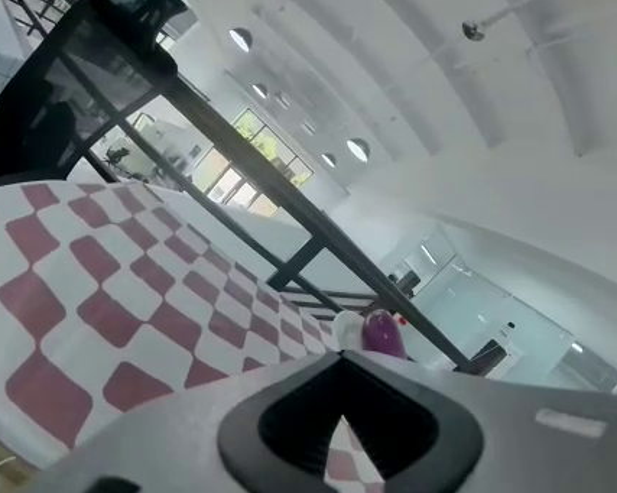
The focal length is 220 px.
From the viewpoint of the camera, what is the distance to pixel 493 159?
8.457 feet

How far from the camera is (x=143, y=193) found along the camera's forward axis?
552 mm

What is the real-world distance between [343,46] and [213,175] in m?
4.734

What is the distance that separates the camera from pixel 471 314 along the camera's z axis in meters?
3.282

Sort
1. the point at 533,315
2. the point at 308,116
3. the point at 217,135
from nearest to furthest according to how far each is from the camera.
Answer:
the point at 217,135 → the point at 533,315 → the point at 308,116

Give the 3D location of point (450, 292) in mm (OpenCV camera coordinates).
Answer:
(2934, 973, 3939)

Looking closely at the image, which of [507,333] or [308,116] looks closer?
[507,333]

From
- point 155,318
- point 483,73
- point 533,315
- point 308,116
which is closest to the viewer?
point 155,318

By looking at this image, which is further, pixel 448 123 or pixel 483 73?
pixel 448 123

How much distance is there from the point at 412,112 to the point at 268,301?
14.341 feet

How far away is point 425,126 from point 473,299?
3.465m

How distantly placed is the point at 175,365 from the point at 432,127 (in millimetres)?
4602

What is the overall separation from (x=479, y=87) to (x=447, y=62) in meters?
0.573

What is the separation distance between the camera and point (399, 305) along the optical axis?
3.034 ft

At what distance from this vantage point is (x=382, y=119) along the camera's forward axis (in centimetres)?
415.0

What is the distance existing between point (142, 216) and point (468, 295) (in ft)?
15.768

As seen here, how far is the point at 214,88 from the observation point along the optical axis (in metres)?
5.388

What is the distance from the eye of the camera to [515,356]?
7.460ft

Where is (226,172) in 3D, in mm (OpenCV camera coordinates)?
(-2428, -2145, 6121)

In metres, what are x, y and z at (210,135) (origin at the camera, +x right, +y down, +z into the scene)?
(-0.325, -0.360, 0.649)

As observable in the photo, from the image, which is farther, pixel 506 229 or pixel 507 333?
pixel 506 229

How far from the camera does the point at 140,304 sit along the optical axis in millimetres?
322

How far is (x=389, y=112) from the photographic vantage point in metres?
3.859
